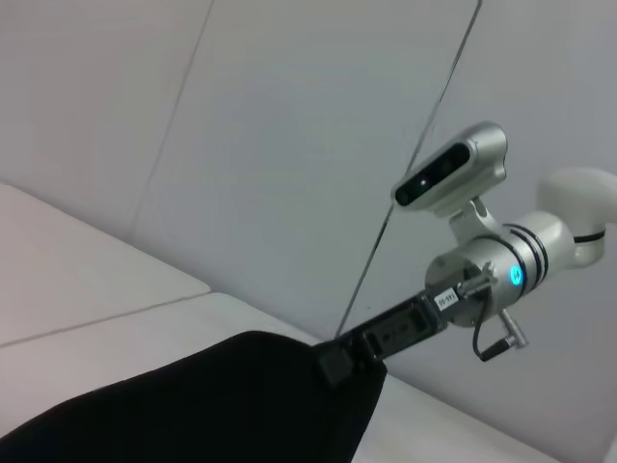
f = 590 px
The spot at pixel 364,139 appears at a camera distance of 853 mm.
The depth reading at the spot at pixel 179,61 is 922 mm.
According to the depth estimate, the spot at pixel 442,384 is 832 mm from the camera.
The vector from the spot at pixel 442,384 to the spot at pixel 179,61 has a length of 625 mm.
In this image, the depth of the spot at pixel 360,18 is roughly 843 mm.
